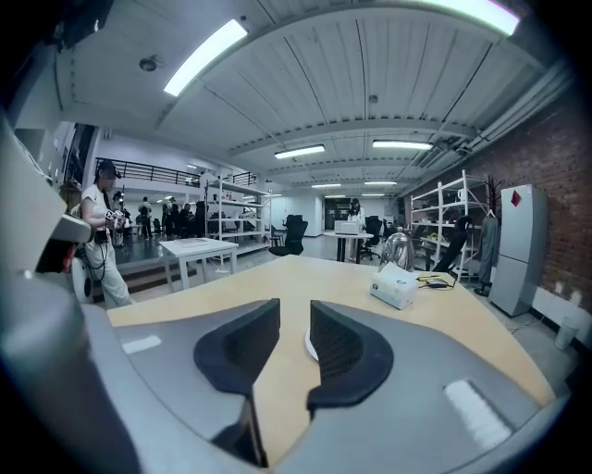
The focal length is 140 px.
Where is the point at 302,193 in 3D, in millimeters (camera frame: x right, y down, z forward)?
(275, -1560, 5293)

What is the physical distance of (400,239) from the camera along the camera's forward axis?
19.58 inches

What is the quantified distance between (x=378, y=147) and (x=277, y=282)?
3.965 metres

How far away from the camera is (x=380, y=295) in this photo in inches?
15.55

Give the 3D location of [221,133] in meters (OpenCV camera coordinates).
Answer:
(-1.615, -2.187, 2.456)

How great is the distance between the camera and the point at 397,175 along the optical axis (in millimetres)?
4271

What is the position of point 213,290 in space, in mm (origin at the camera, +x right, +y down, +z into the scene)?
(-304, 206, 452)

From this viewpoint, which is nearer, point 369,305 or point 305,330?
point 305,330

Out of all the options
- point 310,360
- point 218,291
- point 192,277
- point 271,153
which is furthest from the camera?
point 271,153

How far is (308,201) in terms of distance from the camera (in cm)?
522.2

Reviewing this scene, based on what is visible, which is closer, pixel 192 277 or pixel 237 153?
pixel 192 277

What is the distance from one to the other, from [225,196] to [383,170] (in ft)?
16.582

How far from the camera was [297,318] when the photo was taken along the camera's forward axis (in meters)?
0.335

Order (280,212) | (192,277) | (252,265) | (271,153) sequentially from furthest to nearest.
(280,212)
(271,153)
(252,265)
(192,277)

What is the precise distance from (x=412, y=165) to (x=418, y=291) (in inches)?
182.26

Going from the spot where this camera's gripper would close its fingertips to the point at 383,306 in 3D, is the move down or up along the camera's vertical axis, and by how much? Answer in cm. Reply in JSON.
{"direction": "down", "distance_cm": 16.5}

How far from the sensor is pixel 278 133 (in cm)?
263.0

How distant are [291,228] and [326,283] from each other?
237.7 cm

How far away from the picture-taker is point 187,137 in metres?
2.236

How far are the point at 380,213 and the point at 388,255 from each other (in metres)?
4.960

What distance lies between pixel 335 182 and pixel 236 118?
4007mm

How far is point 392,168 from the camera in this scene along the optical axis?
12.881ft

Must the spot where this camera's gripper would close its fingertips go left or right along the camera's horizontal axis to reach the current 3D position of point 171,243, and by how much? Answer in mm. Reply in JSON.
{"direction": "left", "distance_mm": 1336}

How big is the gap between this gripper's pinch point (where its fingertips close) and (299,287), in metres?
0.433

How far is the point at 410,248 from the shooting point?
18.39 inches

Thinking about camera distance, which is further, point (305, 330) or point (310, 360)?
point (305, 330)

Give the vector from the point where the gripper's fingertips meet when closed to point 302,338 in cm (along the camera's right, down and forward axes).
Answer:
(2.2, 17.3, 15.7)
